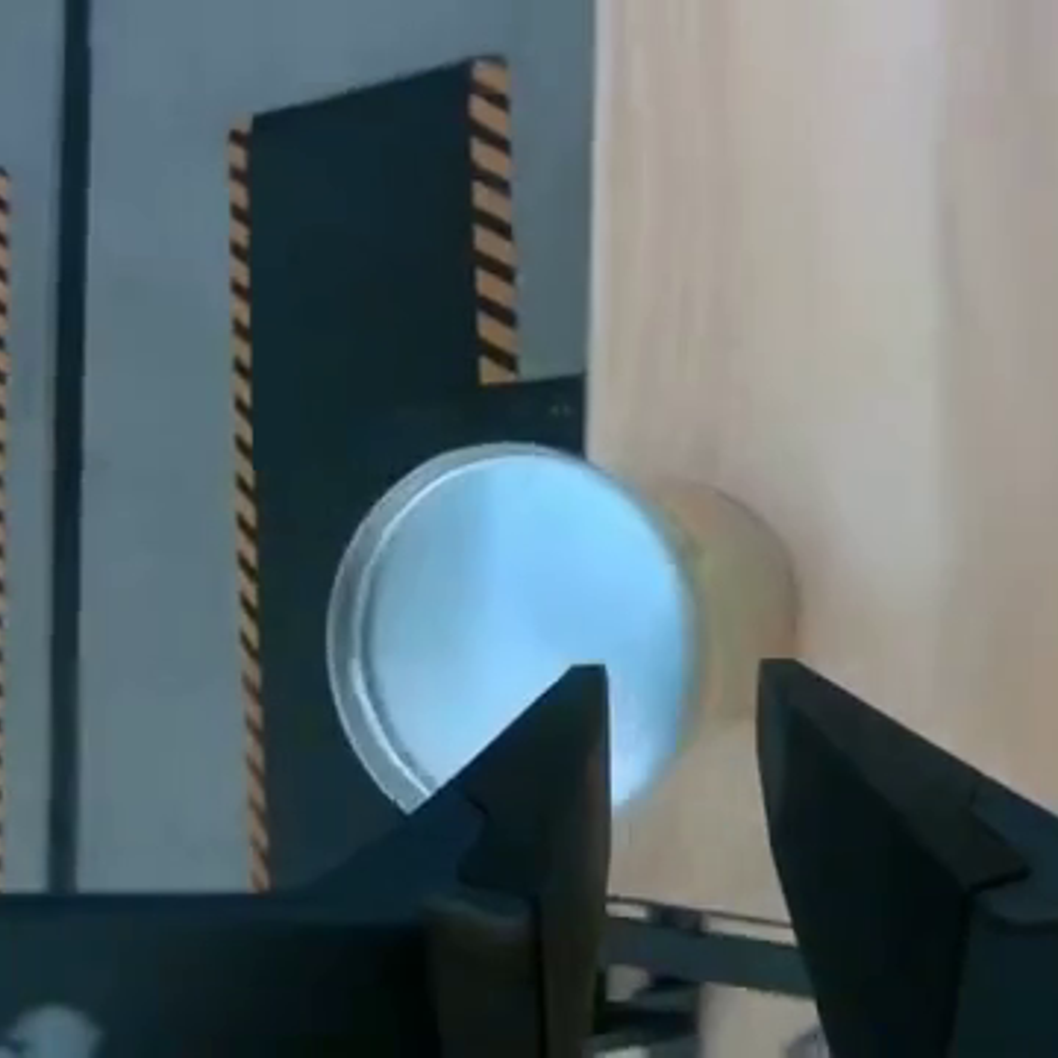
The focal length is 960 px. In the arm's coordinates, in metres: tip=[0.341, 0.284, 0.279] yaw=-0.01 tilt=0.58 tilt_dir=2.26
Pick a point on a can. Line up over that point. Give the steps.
Can: pixel (533, 568)
Spot straight below the gripper: (849, 655)
Offset right in the picture: about -0.035 m
Offset up in the picture: about 0.018 m
Picture right, in the arm's axes = (cos(yaw), sin(yaw)) = (cos(-0.01), sin(-0.01)) = (1.000, -0.010)
Picture up, in the arm's axes = (-sin(yaw), cos(yaw)) = (0.010, 1.000)
Move = offset right * picture right + offset up * picture up = -0.035 * (1.000, -0.010) + 0.018 * (0.010, 1.000) = (-0.035, 0.018) m
Target = tip + move = (0.341, 0.284) + (-0.035, 0.018) = (0.306, 0.302) m
Distance to move = sqrt((-0.035)^2 + 0.018^2) = 0.039 m
Lined up before the move (within 0.02 m)? 0.039 >= 0.02, so no
